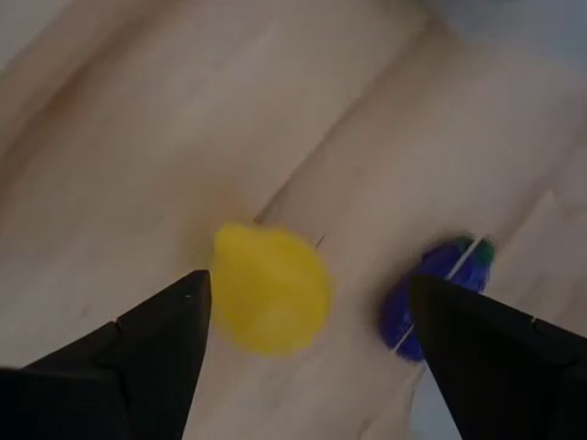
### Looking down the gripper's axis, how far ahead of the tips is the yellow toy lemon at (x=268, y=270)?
37 millimetres

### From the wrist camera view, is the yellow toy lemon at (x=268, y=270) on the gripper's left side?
yes

